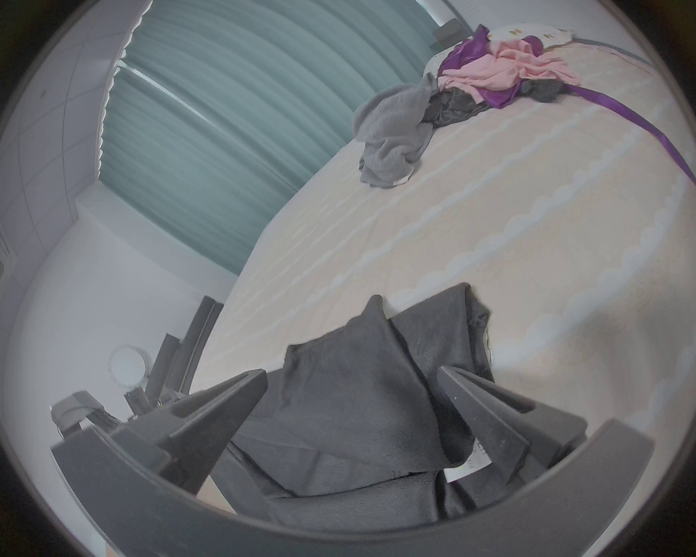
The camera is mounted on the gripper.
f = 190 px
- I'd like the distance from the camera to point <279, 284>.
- 40.7 cm
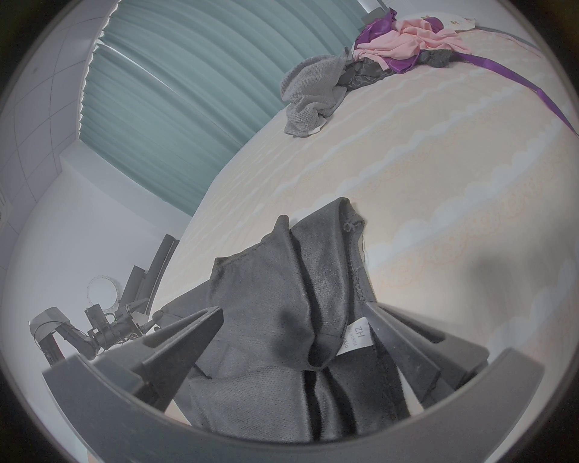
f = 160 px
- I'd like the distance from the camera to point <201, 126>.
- 132.7 cm
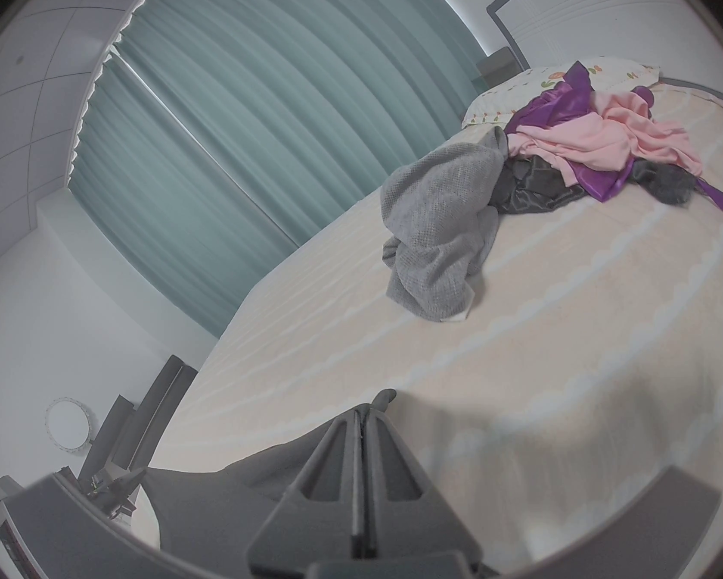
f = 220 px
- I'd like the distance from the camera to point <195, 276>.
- 181.0 cm
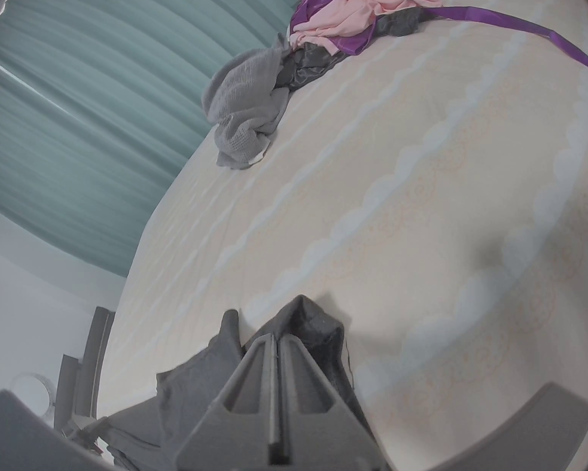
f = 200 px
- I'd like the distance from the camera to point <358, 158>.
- 14.2 cm
